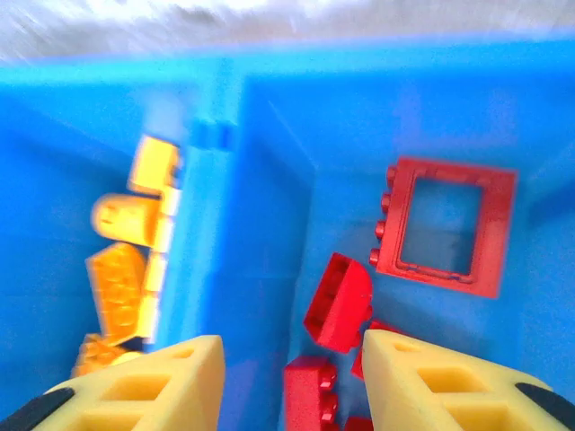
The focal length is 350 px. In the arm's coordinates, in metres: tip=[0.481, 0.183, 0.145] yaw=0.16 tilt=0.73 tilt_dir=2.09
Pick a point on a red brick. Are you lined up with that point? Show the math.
Red brick: at (340, 301)
Going straight down, the gripper lands at: (346, 323)
Offset right in the image: about -0.002 m
Offset up in the image: about 0.011 m
Image right, in the arm's axes = (cos(yaw), sin(yaw)) = (cos(0.16), sin(0.16)) = (0.987, 0.159)
Image up, in the arm's axes = (-sin(yaw), cos(yaw)) = (-0.159, 0.987)
Move = offset right * image right + offset up * image up = -0.002 * (0.987, 0.159) + 0.011 * (-0.159, 0.987) = (-0.004, 0.011) m
Target = tip + move = (0.481, 0.183) + (-0.004, 0.011) = (0.477, 0.194) m
Length of the move = sqrt((-0.004)^2 + 0.011^2) = 0.012 m
Lined up (within 0.02 m)? 0.012 < 0.02, so yes
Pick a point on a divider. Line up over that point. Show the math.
Divider: at (202, 242)
Going straight down, the gripper lands at: (346, 323)
Offset right in the image: about -0.038 m
Offset up in the image: about 0.033 m
Image right, in the arm's axes = (cos(yaw), sin(yaw)) = (cos(0.16), sin(0.16)) = (0.987, 0.159)
Image up, in the arm's axes = (-sin(yaw), cos(yaw)) = (-0.159, 0.987)
Move = offset right * image right + offset up * image up = -0.038 * (0.987, 0.159) + 0.033 * (-0.159, 0.987) = (-0.043, 0.027) m
Target = tip + move = (0.481, 0.183) + (-0.043, 0.027) = (0.438, 0.210) m
Length of the move = sqrt((-0.043)^2 + 0.027^2) = 0.051 m
Lined up already (within 0.02 m)? 0.051 >= 0.02, so no
